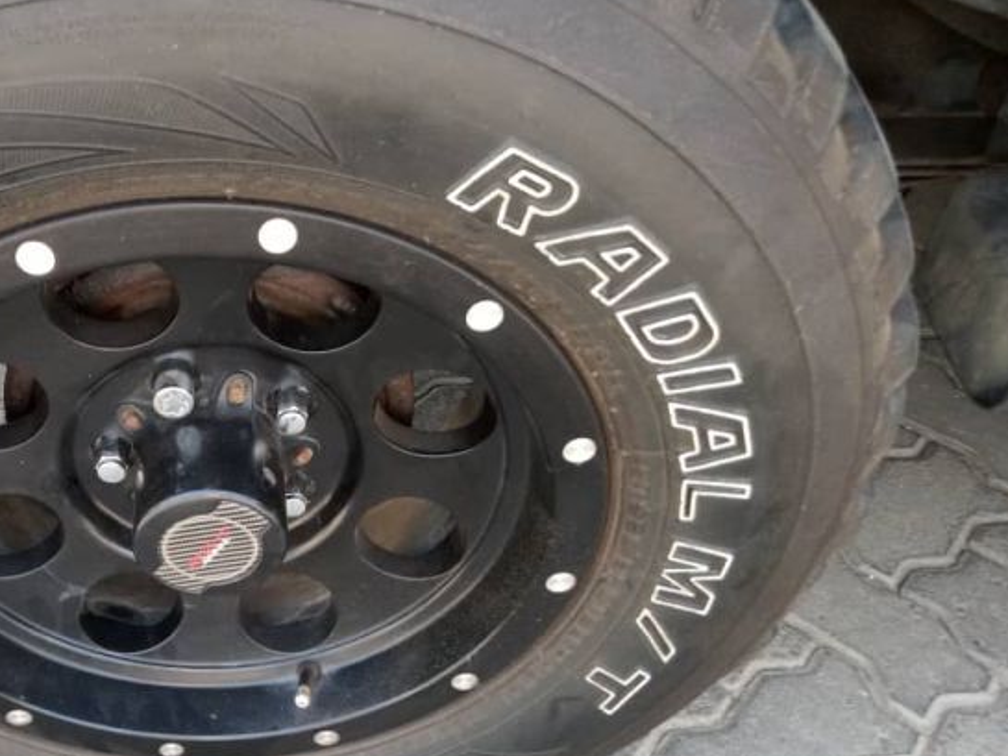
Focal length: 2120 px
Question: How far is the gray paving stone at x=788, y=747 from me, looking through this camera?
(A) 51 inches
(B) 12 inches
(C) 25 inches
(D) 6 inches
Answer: A

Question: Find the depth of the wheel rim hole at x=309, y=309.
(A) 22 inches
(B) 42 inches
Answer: B

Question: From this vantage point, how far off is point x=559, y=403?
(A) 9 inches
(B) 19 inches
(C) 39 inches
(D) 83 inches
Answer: C

